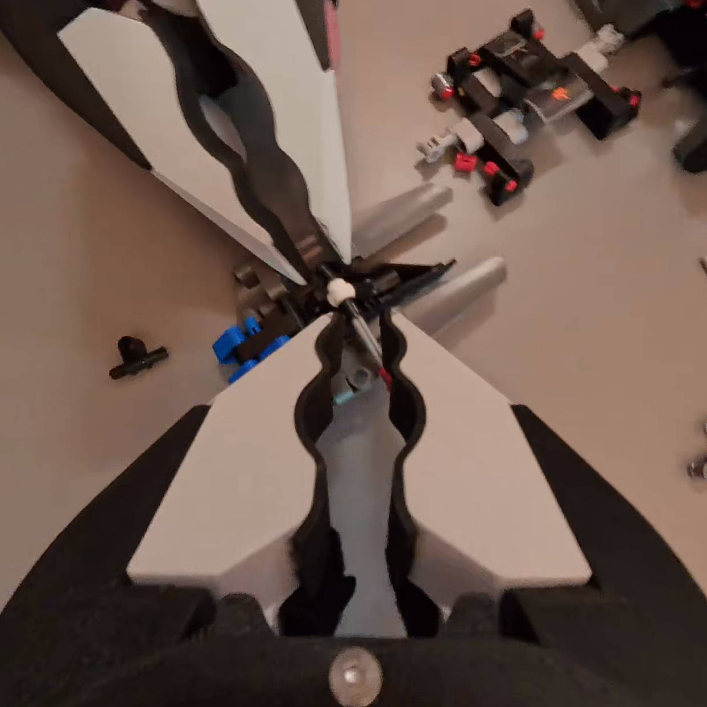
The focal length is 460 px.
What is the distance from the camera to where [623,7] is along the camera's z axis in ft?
0.65

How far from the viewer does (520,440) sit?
0.09m

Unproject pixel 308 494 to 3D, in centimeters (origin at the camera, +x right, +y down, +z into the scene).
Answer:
(-0.7, 2.3, 7.4)

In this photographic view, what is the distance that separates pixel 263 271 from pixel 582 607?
15.6cm

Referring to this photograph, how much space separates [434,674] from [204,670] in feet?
0.08

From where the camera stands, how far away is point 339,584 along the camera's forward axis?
0.18m

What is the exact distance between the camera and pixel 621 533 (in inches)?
2.69

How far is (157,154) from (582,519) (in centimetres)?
15.5

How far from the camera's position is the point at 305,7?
0.426ft

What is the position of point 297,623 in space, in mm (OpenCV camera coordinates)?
(-21, 104, 174)

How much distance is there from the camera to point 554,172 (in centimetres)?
20.4

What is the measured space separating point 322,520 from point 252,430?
0.94 inches

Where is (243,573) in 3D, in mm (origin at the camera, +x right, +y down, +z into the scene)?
(-15, 31, 64)

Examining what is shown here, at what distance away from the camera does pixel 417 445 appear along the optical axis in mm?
84

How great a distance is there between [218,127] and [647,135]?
0.19m

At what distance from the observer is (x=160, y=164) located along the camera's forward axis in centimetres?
15.1

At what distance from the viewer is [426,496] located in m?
0.07
